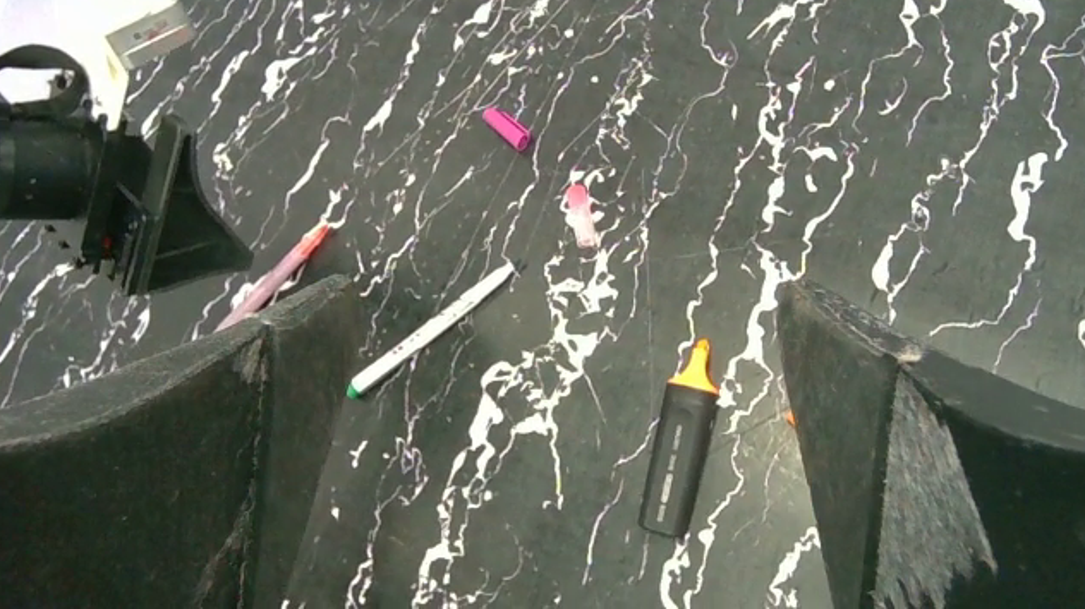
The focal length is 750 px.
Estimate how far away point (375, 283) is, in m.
0.50
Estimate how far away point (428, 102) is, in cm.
55.1
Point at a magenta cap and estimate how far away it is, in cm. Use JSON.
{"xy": [503, 124], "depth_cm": 50.6}
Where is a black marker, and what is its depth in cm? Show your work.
Position in the image: (691, 393)
Edge pixels: (662, 534), (701, 341)
Apparent size = √((701 - 662)² + (534 - 341)²) = 197 px
Physical size ≈ 9.8 cm
Distance = focal length · physical size / apparent size = 750 · 9.8 / 197 = 37.3 cm
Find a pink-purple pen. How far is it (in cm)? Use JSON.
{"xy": [282, 273], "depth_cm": 52.0}
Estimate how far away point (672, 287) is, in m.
0.43
